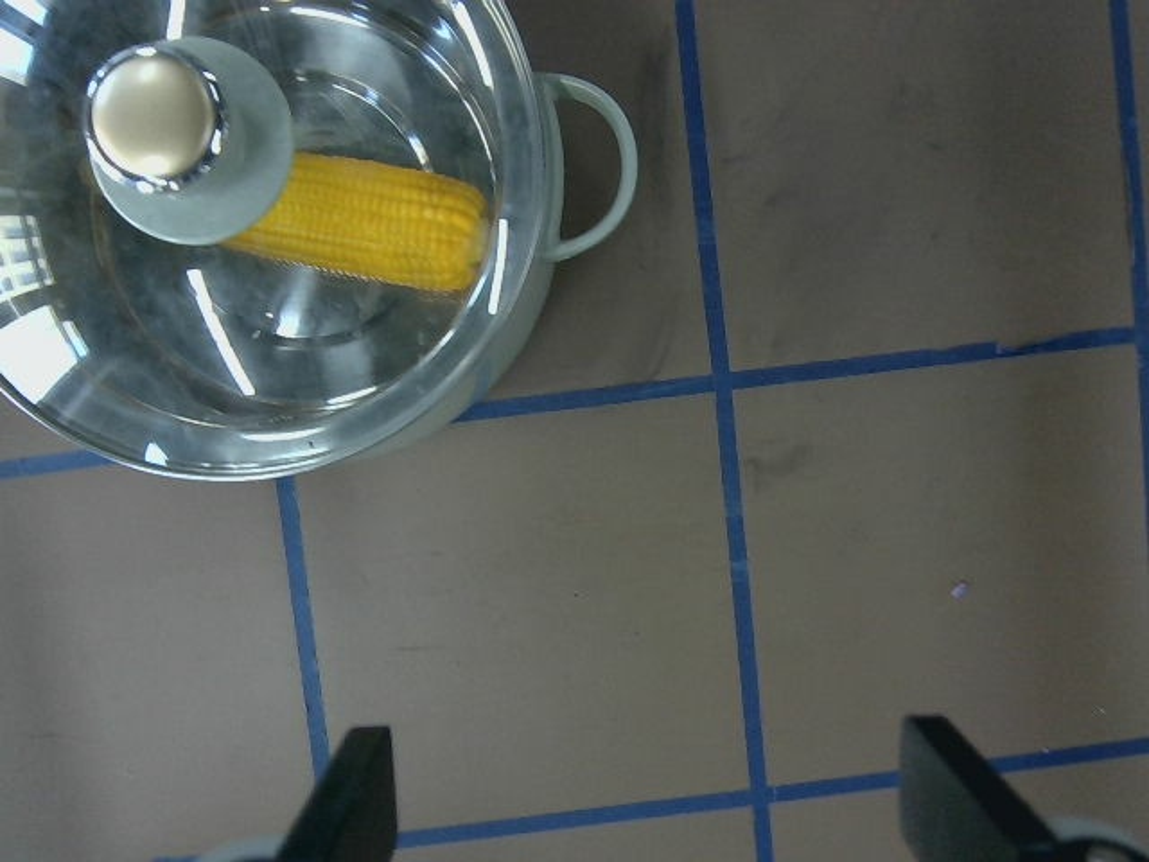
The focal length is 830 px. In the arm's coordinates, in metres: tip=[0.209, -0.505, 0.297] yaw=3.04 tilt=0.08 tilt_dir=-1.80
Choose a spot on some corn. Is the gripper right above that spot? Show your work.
Corn: pixel (349, 216)
Spot straight below the gripper: (597, 531)
Offset right in the image ≈ -0.106 m
Offset up in the image ≈ 0.149 m
Image right, in the arm's axes = (cos(yaw), sin(yaw)) = (cos(3.04), sin(3.04)) = (-0.995, 0.101)
Image up, in the arm's axes = (-sin(yaw), cos(yaw)) = (-0.101, -0.995)
Move = offset right × image right + offset up × image up = -0.106 × (-0.995, 0.101) + 0.149 × (-0.101, -0.995) = (0.090, -0.159) m
New position = tip + move = (0.209, -0.505) + (0.090, -0.159) = (0.299, -0.664) m
Distance to move = √(0.090² + (-0.159)²) = 0.183 m
Lined up (within 0.02 m)? 0.183 ≥ 0.02, so no
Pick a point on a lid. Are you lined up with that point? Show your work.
Lid: pixel (185, 354)
Spot straight below the gripper: (597, 531)
Offset right in the image ≈ -0.185 m
Offset up in the image ≈ 0.093 m
Image right, in the arm's axes = (cos(yaw), sin(yaw)) = (cos(3.04), sin(3.04)) = (-0.995, 0.101)
Image up, in the arm's axes = (-sin(yaw), cos(yaw)) = (-0.101, -0.995)
Move = offset right × image right + offset up × image up = -0.185 × (-0.995, 0.101) + 0.093 × (-0.101, -0.995) = (0.175, -0.111) m
New position = tip + move = (0.209, -0.505) + (0.175, -0.111) = (0.384, -0.616) m
Distance to move = √(0.175² + (-0.111)²) = 0.207 m
Lined up (within 0.02 m)? 0.207 ≥ 0.02, so no
